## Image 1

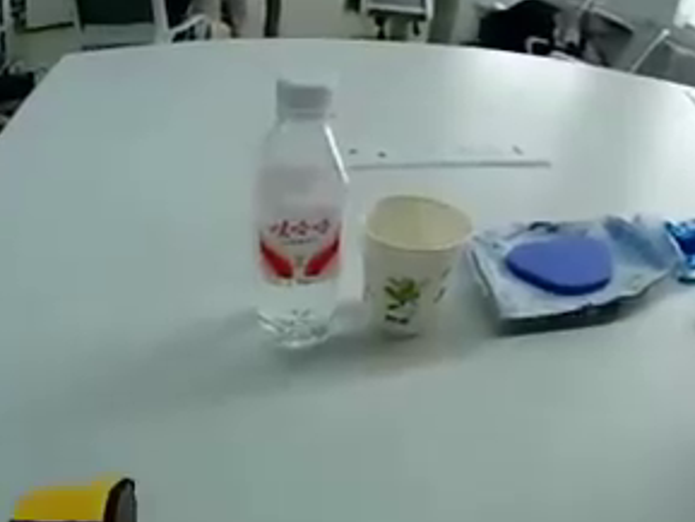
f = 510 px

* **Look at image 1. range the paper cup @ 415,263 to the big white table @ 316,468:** 13.8 cm
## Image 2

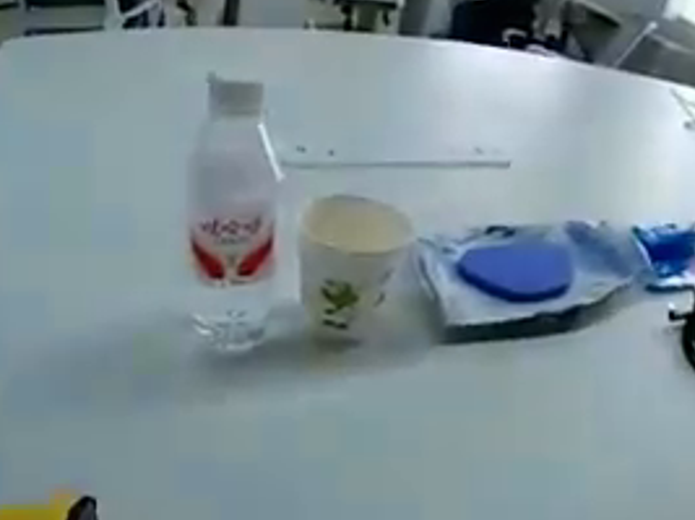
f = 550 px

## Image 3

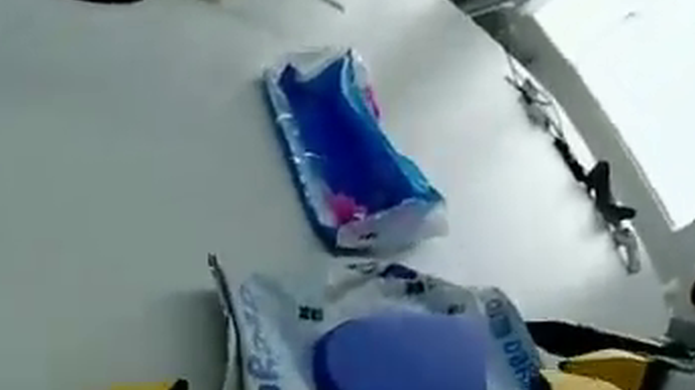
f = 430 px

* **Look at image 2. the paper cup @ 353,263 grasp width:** 6.6 cm
